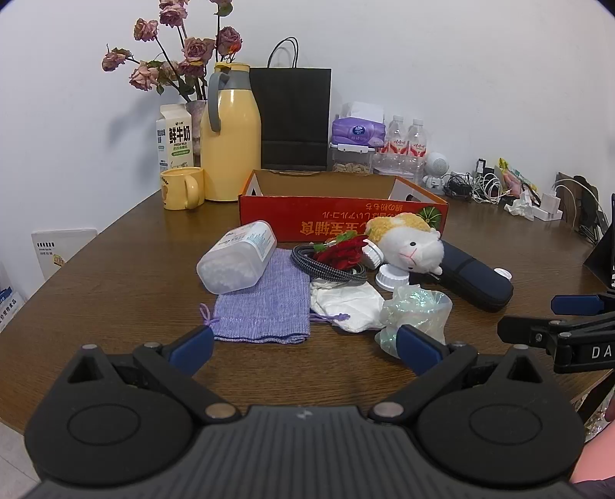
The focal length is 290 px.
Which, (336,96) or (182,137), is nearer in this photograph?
(182,137)

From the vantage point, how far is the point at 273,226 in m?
0.401

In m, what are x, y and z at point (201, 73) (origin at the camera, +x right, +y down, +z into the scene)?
(-0.240, -0.427, 0.537)

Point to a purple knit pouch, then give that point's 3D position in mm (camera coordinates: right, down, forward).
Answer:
[265,307], at (-37, 48, 264)

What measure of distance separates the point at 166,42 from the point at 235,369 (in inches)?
36.00

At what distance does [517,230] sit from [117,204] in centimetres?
119.7

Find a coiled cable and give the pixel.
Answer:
(325, 268)

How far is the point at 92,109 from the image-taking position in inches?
26.23

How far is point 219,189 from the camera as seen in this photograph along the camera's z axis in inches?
23.01

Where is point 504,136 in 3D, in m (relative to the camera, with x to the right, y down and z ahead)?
(0.728, -0.442, 0.795)

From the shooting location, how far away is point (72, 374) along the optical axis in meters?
0.061

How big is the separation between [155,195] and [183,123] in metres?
0.196

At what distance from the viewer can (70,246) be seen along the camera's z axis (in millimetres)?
858

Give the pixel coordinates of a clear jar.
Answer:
(236, 257)

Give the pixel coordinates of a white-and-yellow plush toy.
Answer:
(408, 240)

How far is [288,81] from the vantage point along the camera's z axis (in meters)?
0.622

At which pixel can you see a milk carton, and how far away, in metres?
(173, 138), 0.593 metres

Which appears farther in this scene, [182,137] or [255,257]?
[182,137]

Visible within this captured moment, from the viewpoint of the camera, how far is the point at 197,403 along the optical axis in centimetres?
6.1

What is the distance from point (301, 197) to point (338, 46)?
0.607 meters

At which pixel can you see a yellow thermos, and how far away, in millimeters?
[229, 134], 536 millimeters

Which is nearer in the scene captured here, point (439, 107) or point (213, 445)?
point (213, 445)

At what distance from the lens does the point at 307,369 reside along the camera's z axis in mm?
211
